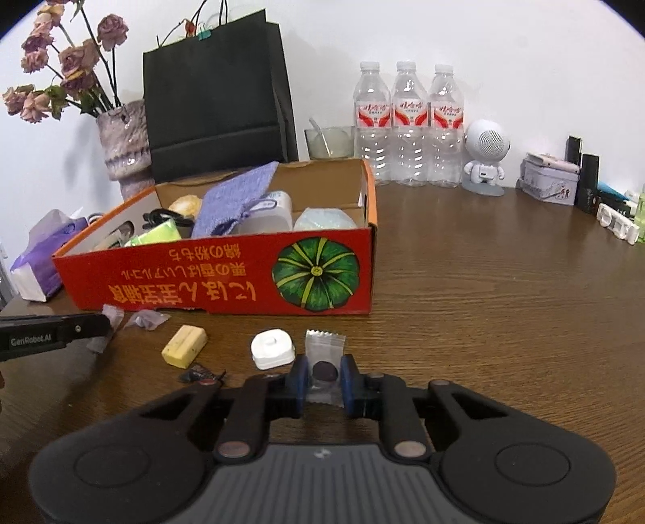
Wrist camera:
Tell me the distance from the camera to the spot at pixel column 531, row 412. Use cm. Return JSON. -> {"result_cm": 13.3}
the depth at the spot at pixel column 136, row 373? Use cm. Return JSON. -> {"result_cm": 18.5}
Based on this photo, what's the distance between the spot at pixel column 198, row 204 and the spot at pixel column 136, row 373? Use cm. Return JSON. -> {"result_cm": 21.6}
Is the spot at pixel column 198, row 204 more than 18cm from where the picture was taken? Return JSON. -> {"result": true}
